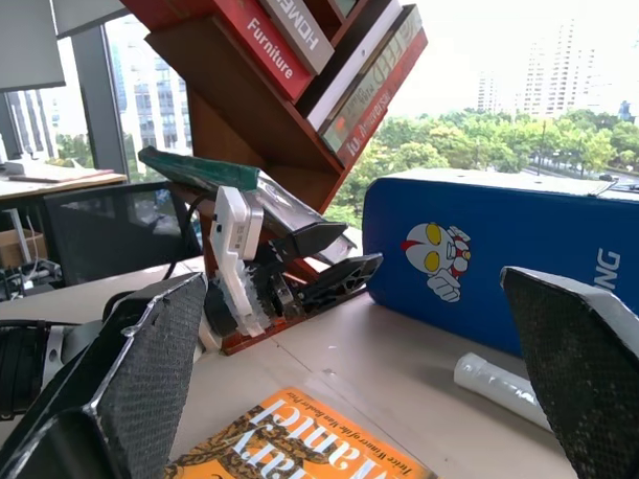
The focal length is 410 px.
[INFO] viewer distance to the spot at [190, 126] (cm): 53
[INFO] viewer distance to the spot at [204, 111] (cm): 53
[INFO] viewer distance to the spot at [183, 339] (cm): 9
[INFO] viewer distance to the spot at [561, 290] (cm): 8
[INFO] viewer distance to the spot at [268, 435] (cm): 32
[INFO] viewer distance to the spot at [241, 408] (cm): 38
